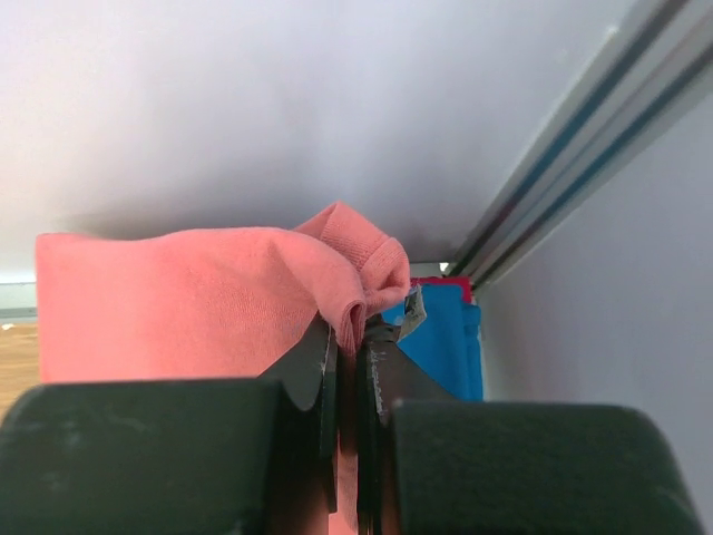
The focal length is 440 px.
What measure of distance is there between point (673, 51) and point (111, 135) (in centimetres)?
22.6

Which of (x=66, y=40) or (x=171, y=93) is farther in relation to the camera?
(x=171, y=93)

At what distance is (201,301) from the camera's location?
175mm

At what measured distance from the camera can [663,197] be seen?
17.7 cm

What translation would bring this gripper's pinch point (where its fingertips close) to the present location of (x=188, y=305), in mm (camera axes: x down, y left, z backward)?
(-2, 67, -29)

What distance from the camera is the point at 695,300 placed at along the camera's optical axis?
0.164 meters

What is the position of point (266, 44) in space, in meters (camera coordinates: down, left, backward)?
(-0.080, 0.033, -0.156)

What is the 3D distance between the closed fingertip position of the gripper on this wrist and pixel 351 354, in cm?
4.2

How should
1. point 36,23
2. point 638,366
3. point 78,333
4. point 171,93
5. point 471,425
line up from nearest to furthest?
point 471,425 → point 36,23 → point 171,93 → point 638,366 → point 78,333

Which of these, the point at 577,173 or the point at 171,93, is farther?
the point at 577,173

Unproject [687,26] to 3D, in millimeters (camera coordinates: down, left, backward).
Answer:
(-79, -108, -142)

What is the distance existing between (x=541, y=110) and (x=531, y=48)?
4.2cm

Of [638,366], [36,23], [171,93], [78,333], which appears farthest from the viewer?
[78,333]

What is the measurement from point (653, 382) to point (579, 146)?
0.110 meters

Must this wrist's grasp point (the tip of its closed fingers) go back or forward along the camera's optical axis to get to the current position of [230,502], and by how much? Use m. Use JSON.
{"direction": "back", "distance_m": 0.116}

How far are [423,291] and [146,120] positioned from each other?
215 mm

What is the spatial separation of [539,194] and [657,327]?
0.299 ft

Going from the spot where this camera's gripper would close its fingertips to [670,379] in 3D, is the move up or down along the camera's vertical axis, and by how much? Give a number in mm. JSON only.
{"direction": "down", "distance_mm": 28}

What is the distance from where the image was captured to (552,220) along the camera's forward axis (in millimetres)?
255

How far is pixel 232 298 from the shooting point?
0.167 m

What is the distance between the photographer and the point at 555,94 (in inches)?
7.54

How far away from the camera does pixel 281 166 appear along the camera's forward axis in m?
0.229

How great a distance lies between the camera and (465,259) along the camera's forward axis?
0.351 m

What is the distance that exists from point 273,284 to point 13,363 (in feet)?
0.987

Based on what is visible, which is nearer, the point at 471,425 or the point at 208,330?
the point at 471,425

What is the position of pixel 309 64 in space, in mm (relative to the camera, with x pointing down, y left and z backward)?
(-78, 19, -166)

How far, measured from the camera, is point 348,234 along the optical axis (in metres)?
0.146
